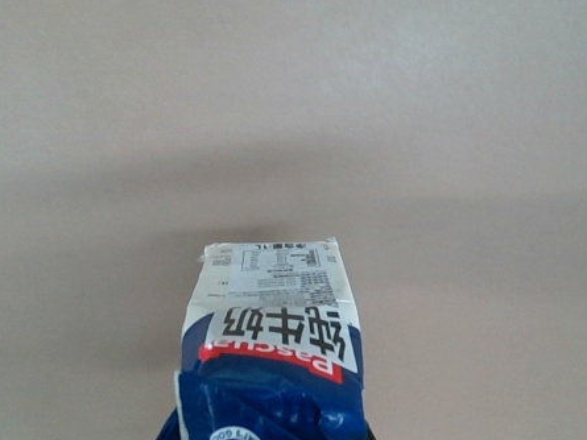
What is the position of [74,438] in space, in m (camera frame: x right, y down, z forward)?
(-0.219, 0.218, 0.498)

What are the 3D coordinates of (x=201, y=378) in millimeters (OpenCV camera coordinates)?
(-25, 43, 135)

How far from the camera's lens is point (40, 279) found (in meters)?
0.46

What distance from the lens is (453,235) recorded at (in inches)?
17.21

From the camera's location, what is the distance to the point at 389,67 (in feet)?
1.34

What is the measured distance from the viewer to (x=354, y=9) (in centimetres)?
40.2

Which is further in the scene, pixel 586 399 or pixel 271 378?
pixel 586 399

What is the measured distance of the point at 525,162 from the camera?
0.42m

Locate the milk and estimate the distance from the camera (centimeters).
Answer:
(272, 360), 15.1 centimeters

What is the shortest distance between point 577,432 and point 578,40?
360mm

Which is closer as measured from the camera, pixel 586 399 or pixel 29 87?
pixel 29 87

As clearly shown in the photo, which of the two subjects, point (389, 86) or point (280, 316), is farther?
point (389, 86)

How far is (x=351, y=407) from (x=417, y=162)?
0.32 m

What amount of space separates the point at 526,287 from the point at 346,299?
301mm

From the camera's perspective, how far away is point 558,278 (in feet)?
1.45

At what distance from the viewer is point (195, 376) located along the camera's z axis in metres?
0.14

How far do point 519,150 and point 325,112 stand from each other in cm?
16.3

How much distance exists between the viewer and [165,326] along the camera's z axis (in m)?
0.47
